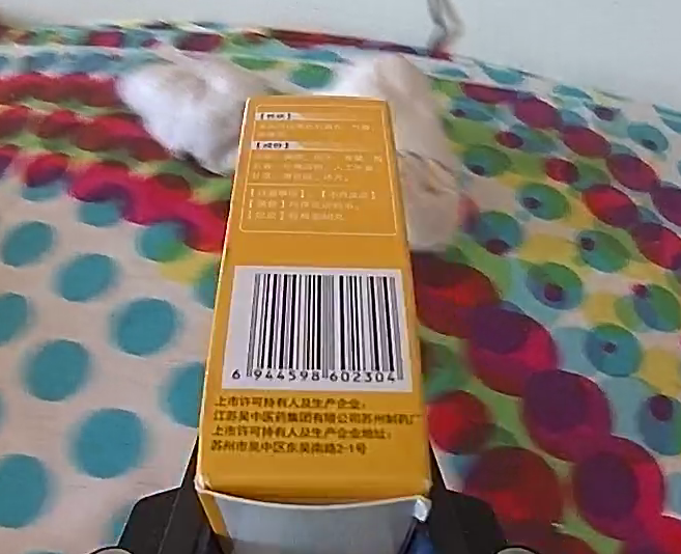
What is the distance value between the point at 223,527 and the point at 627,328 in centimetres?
18.5

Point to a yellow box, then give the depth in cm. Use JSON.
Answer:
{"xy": [316, 304], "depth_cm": 9.0}

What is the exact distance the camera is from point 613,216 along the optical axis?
26.4 centimetres

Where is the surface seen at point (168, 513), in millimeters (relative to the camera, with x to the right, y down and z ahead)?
(-26, 36, 90)

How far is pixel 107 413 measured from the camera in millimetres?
185

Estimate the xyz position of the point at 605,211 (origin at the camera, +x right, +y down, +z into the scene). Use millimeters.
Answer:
(118, -29, 266)

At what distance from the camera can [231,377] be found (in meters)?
0.083

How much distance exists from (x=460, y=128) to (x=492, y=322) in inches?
4.63

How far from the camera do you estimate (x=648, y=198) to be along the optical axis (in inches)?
10.83

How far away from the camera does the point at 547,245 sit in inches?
9.77

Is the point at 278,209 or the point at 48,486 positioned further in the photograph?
the point at 48,486

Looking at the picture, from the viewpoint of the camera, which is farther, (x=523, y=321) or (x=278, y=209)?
(x=523, y=321)

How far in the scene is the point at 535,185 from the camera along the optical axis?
0.273m

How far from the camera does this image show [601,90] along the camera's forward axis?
339mm

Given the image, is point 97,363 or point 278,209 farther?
point 97,363

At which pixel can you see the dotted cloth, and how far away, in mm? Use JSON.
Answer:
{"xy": [4, 408], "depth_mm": 181}

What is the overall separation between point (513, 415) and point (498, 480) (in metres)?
0.024

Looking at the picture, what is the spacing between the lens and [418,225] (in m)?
0.198

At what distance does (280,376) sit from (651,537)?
147 mm
